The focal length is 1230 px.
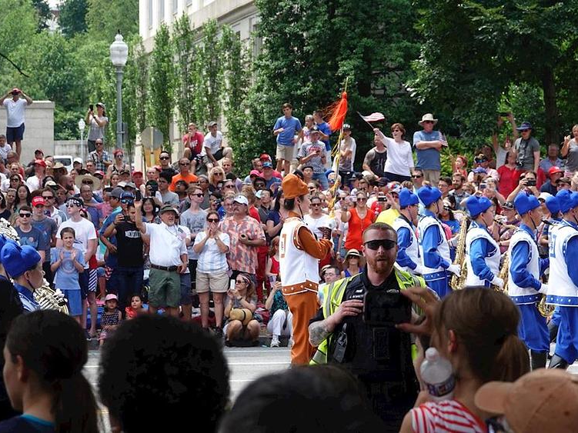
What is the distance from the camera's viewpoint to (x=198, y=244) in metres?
17.0

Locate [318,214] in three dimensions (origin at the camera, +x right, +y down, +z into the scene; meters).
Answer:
(0.41, -0.03, 17.20)

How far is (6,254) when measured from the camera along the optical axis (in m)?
7.42

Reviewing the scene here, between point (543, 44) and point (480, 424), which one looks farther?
point (543, 44)

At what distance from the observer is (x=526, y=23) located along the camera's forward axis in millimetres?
25847

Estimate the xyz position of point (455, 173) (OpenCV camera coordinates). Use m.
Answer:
(2.89, -0.75, 21.34)

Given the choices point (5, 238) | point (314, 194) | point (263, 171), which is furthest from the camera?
point (263, 171)

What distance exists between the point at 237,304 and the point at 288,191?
23.3 feet

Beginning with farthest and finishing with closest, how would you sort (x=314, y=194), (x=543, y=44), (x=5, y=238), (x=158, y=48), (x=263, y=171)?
(x=158, y=48)
(x=543, y=44)
(x=263, y=171)
(x=314, y=194)
(x=5, y=238)

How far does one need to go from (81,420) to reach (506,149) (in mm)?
20100

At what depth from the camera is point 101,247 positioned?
17225mm

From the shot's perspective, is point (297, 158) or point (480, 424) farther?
point (297, 158)

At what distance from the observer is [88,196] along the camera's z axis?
1837 cm

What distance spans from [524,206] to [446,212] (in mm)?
5744

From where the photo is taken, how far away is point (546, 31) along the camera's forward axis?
84.7ft

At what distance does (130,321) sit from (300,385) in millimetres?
750

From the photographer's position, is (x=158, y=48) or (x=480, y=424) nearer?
(x=480, y=424)

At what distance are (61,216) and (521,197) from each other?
772cm

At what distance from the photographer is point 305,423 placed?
101 inches

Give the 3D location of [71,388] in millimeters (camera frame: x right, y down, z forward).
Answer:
(-679, 539, 3865)

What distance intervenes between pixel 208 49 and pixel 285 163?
17636 millimetres

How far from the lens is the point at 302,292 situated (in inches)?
429

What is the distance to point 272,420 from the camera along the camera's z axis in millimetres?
2534
